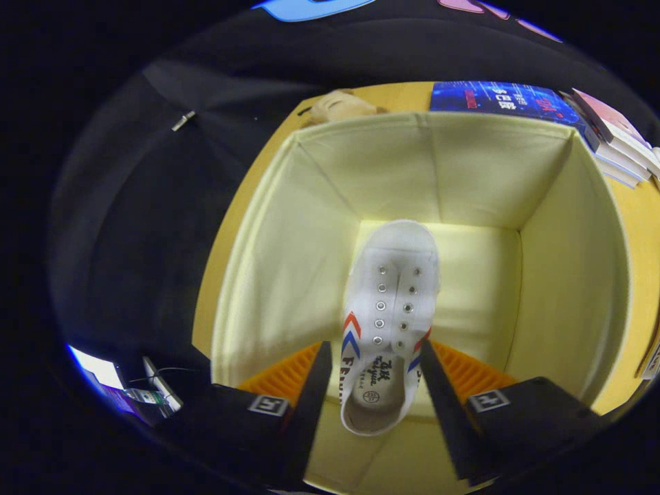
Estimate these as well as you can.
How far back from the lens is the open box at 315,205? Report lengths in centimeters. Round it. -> around 18 centimeters
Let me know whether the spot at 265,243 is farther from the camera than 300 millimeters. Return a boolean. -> false
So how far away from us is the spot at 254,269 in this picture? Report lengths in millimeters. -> around 134 millimeters
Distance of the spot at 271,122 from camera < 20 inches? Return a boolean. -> false
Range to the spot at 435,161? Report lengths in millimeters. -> around 136 millimeters
